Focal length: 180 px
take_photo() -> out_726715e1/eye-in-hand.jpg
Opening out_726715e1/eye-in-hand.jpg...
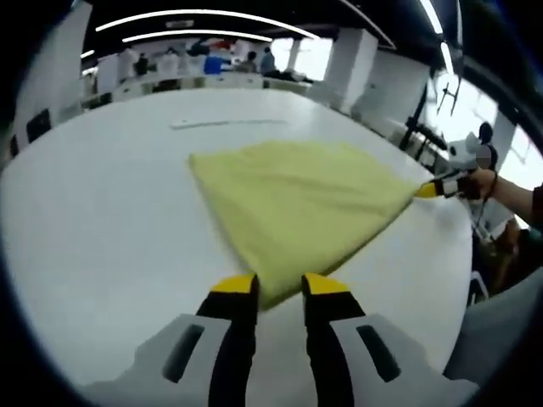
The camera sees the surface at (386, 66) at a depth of 284 centimetres.
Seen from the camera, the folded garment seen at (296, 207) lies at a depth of 19 centimetres.
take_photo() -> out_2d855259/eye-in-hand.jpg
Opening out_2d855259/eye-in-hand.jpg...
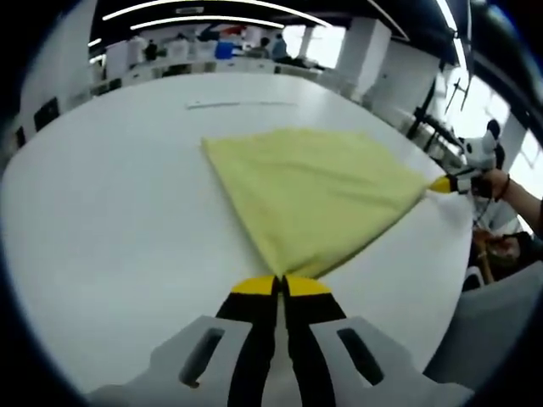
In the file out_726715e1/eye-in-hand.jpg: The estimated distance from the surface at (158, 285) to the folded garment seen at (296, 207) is 15 centimetres.
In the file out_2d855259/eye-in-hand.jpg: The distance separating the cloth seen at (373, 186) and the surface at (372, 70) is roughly 455 centimetres.
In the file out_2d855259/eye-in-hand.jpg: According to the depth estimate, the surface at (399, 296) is 13 centimetres from the camera.
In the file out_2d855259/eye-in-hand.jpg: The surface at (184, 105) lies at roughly 34 centimetres from the camera.
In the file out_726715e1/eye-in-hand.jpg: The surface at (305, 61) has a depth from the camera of 431 centimetres.
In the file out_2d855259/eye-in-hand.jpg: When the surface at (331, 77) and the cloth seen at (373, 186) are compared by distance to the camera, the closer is the cloth seen at (373, 186).
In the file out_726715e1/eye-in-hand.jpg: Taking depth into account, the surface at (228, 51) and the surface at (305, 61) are 244 centimetres apart.
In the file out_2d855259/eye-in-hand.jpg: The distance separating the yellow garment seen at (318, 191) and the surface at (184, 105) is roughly 36 centimetres.
